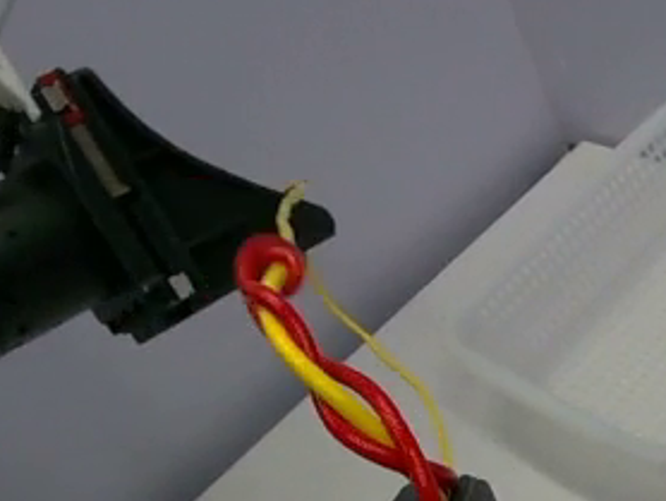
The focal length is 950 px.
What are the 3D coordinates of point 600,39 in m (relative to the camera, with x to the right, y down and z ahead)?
(0.252, -0.198, 0.897)

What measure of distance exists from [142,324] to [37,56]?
18.46 inches

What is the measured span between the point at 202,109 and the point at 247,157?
0.060 metres

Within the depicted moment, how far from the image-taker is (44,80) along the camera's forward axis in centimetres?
36.3

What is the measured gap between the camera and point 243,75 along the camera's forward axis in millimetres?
864

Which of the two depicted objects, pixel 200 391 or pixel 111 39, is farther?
pixel 200 391

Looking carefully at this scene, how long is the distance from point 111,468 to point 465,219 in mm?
441

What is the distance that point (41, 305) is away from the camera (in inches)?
14.06

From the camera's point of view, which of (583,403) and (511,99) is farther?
(511,99)

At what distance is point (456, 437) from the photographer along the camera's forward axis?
790 millimetres

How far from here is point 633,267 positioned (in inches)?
32.28

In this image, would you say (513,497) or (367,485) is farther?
(367,485)

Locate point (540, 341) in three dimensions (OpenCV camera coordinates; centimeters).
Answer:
(17.4, 7.6, 78.4)

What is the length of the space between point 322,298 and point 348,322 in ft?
0.119

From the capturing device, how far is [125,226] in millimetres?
361

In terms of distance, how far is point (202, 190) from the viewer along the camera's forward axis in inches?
15.31

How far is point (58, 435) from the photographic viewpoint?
848 millimetres
